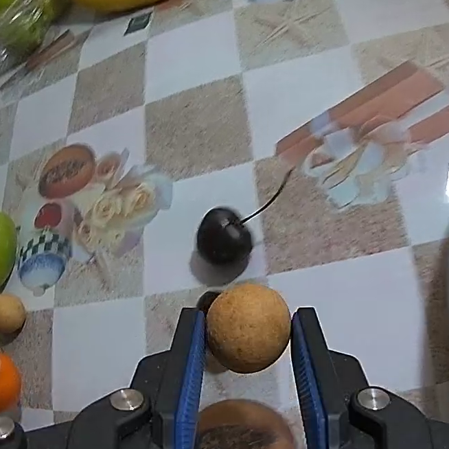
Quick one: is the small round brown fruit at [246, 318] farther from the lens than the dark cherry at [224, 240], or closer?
Closer

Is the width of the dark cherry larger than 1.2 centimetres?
Yes

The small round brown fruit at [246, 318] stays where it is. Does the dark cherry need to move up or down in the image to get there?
Down

